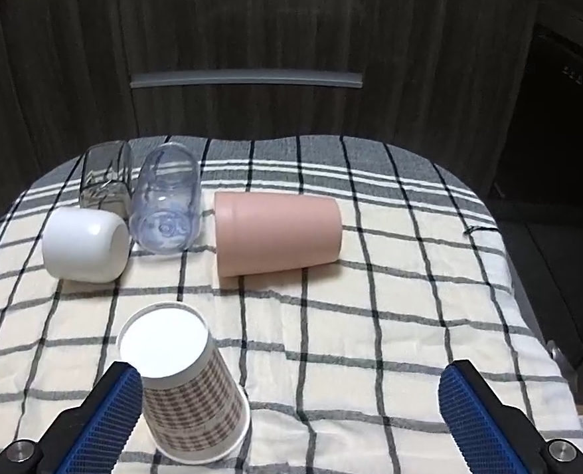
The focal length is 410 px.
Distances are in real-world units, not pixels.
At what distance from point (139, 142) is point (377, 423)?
486 millimetres

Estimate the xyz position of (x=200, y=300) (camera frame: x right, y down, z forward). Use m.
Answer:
(-0.077, 0.053, 0.340)

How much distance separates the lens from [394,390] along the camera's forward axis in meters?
0.276

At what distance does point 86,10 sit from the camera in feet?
2.652

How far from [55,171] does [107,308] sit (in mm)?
289

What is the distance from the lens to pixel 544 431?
0.785 ft

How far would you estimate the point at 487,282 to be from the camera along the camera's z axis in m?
0.358

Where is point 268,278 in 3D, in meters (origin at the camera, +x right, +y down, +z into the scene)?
(-0.020, 0.036, 0.362)

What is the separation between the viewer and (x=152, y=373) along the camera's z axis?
183 millimetres

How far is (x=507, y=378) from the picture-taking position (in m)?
0.277

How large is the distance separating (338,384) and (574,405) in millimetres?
200

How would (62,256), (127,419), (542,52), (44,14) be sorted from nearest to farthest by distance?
(127,419)
(62,256)
(542,52)
(44,14)

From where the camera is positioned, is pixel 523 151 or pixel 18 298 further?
pixel 523 151

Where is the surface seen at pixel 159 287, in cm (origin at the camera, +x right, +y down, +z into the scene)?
(-11.8, 4.4, 35.0)

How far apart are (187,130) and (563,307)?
99.1 cm

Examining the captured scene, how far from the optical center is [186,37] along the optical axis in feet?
2.861

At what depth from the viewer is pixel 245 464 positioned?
230 millimetres

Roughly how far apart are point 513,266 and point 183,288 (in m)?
0.871

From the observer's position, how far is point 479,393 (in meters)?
0.087

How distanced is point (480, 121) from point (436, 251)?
0.751 metres

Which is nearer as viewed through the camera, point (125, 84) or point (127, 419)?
point (127, 419)

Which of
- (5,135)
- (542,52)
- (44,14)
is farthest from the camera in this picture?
(5,135)

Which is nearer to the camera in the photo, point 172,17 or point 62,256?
point 62,256
